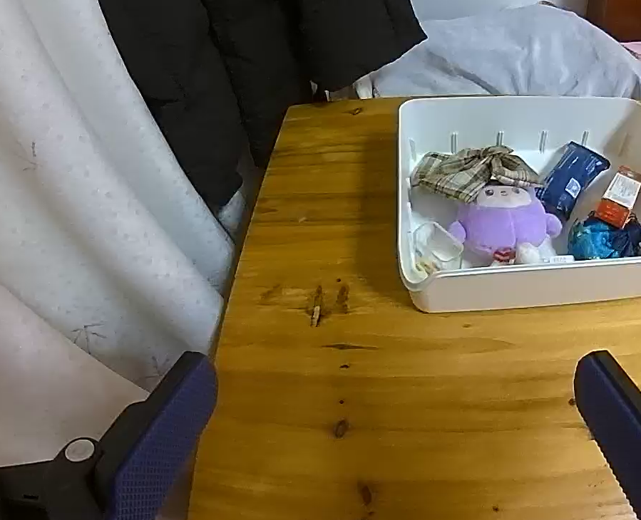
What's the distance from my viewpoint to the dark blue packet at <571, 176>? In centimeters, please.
Looks like 42.3 cm.
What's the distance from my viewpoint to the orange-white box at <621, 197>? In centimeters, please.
Looks like 35.5 cm.
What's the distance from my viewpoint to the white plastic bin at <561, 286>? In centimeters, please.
Looks like 34.8 cm.
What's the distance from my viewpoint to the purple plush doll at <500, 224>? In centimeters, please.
Looks like 38.3 cm.
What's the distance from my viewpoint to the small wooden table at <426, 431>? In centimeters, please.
Looks like 35.0 cm.
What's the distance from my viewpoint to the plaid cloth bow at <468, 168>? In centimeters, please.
Looks like 44.0 cm.
